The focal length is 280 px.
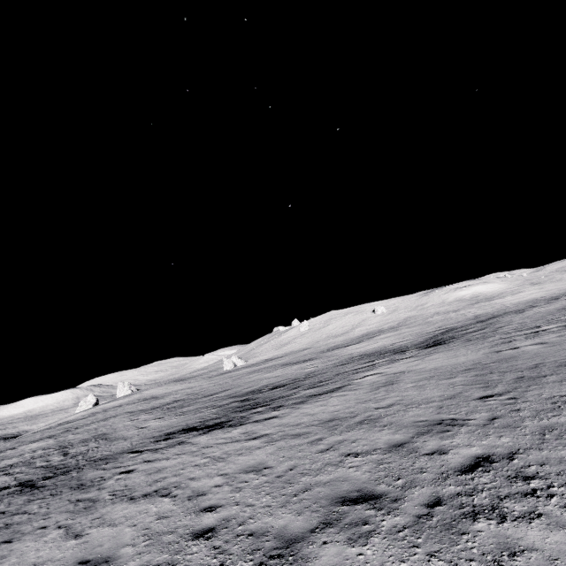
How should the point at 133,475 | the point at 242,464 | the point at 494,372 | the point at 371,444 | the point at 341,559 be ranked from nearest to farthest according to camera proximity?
the point at 341,559, the point at 371,444, the point at 242,464, the point at 133,475, the point at 494,372

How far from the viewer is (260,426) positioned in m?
13.6

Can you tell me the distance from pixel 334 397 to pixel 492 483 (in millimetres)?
10571

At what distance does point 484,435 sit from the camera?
7.07m

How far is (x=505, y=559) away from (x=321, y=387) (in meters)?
16.0

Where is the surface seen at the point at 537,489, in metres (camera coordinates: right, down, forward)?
(4.32, 3.51, 4.80)

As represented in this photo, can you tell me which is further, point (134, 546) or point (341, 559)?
point (134, 546)

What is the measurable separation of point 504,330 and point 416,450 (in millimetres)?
21146

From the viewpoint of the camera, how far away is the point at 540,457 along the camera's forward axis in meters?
5.62

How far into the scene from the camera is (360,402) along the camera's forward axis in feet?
42.8

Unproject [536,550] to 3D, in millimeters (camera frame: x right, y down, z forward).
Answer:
(3343, 3530, 3734)

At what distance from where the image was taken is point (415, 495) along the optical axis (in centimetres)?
550

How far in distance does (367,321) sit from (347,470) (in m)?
72.5

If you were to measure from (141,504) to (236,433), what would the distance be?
5484 millimetres

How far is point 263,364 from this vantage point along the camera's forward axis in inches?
2301

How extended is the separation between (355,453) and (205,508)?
4.22 meters

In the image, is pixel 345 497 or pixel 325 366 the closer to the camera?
pixel 345 497

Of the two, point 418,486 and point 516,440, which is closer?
point 418,486

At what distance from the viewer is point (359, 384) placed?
1716 cm

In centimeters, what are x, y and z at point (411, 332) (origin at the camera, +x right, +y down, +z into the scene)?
(1957, 746, 4303)

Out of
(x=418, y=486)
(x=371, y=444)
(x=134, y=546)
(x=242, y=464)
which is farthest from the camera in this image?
(x=242, y=464)

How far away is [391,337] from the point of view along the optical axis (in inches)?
1700

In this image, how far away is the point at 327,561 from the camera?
176 inches
